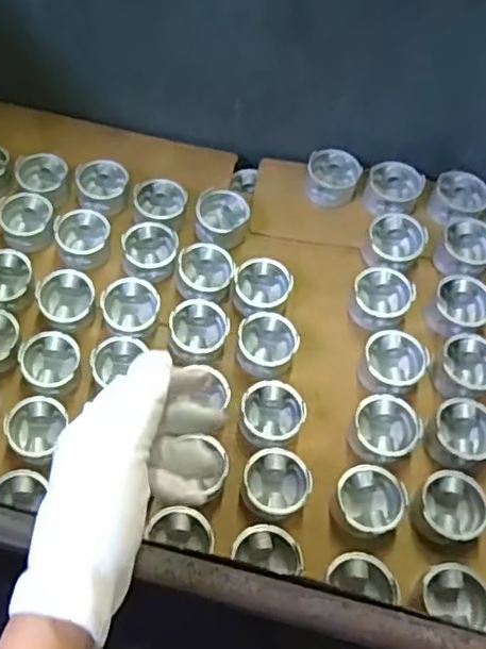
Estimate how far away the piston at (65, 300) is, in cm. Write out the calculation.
Edge pixels: (66, 268), (66, 332)
True span ≈ 9.0 cm
Span in the image = 332 - 268 = 64 px
Focal length ≈ 620 px
Depth = focal length × true span / span in the image = 620 × 9.0 / 64 = 87.2 cm
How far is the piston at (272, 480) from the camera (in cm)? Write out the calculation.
Edge pixels: (275, 447), (275, 522)
True span ≈ 9.1 cm
Span in the image = 522 - 447 = 75 px
Depth = focal length × true span / span in the image = 620 × 9.1 / 75 = 75.2 cm
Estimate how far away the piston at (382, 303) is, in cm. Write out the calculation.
Edge pixels: (350, 298), (416, 298)
True span ≈ 9.3 cm
Span in the image = 416 - 350 = 66 px
Depth = focal length × true span / span in the image = 620 × 9.3 / 66 = 87.4 cm
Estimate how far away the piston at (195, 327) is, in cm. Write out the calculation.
Edge pixels: (199, 298), (199, 364)
True span ≈ 8.9 cm
Span in the image = 364 - 298 = 66 px
Depth = focal length × true span / span in the image = 620 × 8.9 / 66 = 83.6 cm
